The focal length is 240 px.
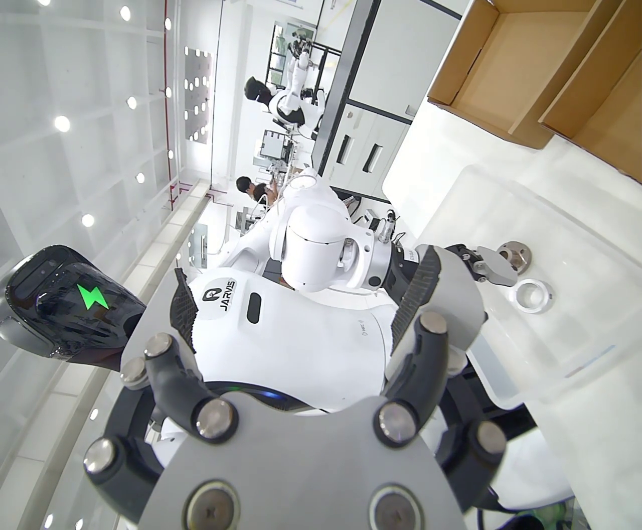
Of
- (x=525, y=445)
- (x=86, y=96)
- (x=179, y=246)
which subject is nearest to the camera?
(x=525, y=445)

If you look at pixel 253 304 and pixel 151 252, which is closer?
pixel 253 304

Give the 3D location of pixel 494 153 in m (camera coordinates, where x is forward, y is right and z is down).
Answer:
(0.433, 0.355, -0.191)

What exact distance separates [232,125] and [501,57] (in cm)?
573.8

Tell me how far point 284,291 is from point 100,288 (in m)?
0.335

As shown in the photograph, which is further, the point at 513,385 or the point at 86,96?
the point at 86,96

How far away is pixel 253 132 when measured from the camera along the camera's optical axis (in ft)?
17.163

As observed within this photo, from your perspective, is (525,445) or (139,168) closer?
(525,445)

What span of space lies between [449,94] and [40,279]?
0.903 metres

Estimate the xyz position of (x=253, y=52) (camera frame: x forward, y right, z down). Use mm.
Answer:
(4473, -1046, -3860)

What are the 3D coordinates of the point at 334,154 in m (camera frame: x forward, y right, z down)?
(1.023, 0.111, -0.426)

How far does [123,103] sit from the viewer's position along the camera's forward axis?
12.007ft

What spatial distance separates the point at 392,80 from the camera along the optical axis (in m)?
0.861

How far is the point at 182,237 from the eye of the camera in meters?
5.359

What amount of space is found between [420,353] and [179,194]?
669.7 centimetres

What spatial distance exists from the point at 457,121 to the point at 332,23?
4.865 metres

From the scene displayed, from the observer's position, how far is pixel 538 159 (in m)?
0.349

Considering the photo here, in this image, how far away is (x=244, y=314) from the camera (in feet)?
1.341

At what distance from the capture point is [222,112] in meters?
5.081

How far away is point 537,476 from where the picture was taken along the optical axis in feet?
1.735

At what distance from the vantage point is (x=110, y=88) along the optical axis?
11.024ft

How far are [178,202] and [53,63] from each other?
3.381 metres

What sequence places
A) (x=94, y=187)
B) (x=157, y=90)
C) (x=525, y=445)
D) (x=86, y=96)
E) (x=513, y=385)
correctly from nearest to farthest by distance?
(x=513, y=385), (x=525, y=445), (x=86, y=96), (x=94, y=187), (x=157, y=90)
